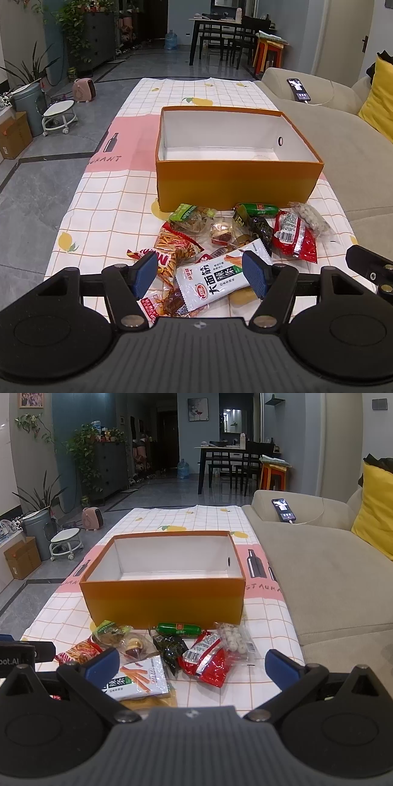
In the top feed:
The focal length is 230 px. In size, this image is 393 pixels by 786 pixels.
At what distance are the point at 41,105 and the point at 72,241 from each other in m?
1.575

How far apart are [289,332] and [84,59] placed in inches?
129.59

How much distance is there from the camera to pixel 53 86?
2.097 meters

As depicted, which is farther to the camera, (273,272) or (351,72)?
(351,72)

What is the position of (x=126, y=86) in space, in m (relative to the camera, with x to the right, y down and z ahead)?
(-0.736, -1.163, 2.114)

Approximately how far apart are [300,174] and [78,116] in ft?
5.881

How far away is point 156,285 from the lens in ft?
1.014

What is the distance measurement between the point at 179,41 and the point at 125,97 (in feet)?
11.036

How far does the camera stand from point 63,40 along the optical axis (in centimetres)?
198.3

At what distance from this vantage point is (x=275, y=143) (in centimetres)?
55.0

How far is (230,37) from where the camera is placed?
3182 mm

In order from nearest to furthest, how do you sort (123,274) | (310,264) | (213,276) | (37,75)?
(123,274)
(213,276)
(310,264)
(37,75)

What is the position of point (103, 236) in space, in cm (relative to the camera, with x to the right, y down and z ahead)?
(-16.0, 6.8, 36.3)

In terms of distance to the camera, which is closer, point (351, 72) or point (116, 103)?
point (116, 103)

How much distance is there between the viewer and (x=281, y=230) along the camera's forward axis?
1.152 ft

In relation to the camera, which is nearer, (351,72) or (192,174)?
(192,174)

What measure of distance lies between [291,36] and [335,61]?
63.2 centimetres

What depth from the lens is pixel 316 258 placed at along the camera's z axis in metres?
0.318

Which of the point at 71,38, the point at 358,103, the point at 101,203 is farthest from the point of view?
the point at 71,38

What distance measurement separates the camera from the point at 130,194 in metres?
0.437

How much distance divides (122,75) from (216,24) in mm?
1540

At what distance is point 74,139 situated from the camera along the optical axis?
1343 millimetres

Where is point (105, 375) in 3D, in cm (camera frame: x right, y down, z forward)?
(-2.1, 4.1, 3.6)
